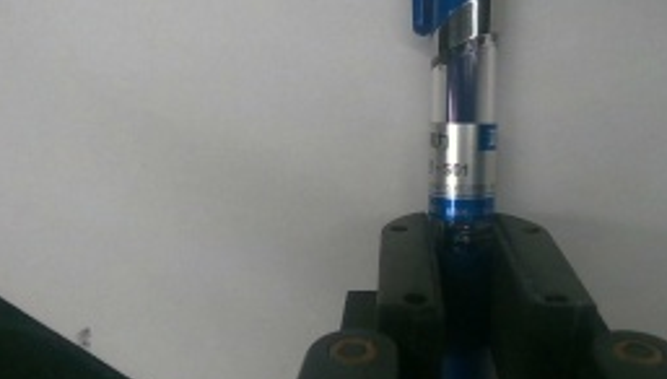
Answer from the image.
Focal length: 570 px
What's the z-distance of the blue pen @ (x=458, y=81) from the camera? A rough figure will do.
About 8 centimeters
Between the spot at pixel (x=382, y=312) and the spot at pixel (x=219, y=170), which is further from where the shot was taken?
The spot at pixel (x=219, y=170)
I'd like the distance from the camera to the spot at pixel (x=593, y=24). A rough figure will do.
About 9 centimeters
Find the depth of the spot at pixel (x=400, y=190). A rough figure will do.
About 11 centimeters
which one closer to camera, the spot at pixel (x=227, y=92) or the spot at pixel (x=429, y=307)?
The spot at pixel (x=429, y=307)
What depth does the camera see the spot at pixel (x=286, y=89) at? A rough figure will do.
About 11 centimeters
